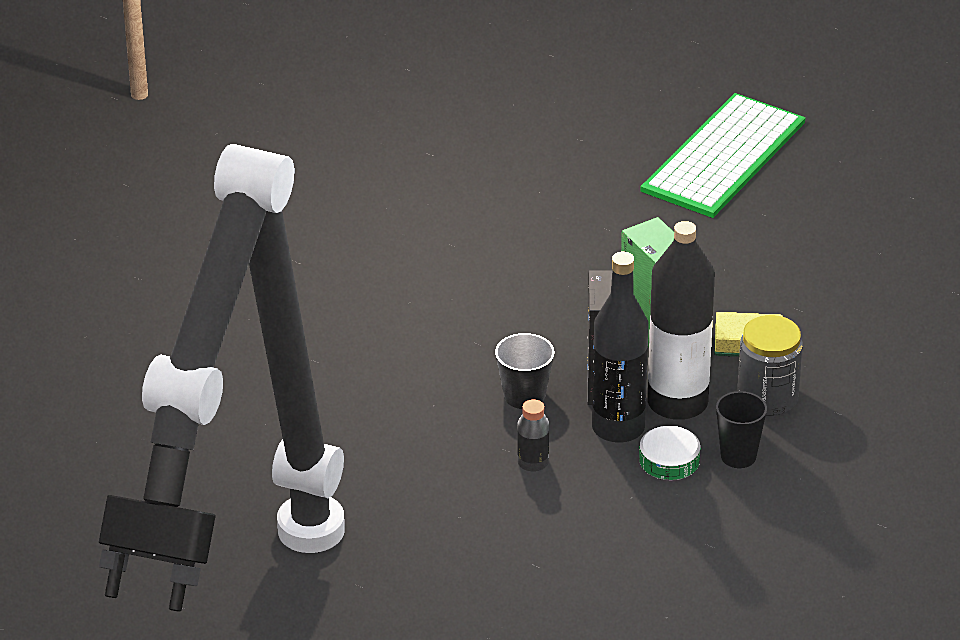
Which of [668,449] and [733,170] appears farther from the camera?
[733,170]

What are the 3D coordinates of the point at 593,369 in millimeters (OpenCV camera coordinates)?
(160, 70, 4543)

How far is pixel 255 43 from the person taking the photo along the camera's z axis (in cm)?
538.0

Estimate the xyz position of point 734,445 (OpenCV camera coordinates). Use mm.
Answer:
(355, 175, 4508)

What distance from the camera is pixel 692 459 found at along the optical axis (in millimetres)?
4508

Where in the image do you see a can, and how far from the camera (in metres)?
(669,453), 4.512 metres

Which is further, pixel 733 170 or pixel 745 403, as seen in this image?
pixel 733 170

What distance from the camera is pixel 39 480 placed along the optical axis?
4.527 meters

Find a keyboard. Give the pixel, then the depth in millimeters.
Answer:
[723, 155], 5096 millimeters

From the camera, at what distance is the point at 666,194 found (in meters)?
5.022

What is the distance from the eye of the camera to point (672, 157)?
16.724ft

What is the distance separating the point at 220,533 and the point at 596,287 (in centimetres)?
63.8

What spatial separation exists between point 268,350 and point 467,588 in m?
0.456

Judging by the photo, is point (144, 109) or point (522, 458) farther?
point (144, 109)

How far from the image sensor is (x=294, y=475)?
433.7 centimetres

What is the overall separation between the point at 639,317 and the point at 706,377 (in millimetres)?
185

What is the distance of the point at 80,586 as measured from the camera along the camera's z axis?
4.359 metres

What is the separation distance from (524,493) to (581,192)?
2.333 ft

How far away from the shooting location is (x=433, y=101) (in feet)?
17.210
